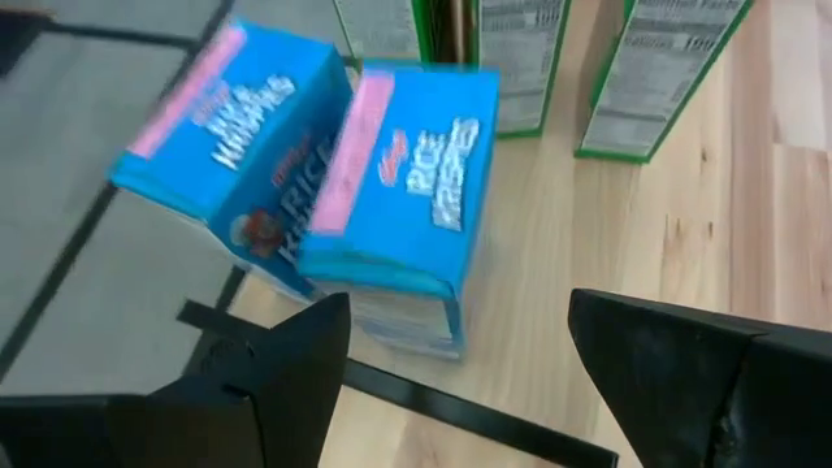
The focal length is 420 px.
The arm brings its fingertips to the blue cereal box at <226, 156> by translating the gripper 6.9 centimetres left, 3.5 centimetres up and 3.1 centimetres forward.
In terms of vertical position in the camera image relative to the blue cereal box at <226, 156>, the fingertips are further down.
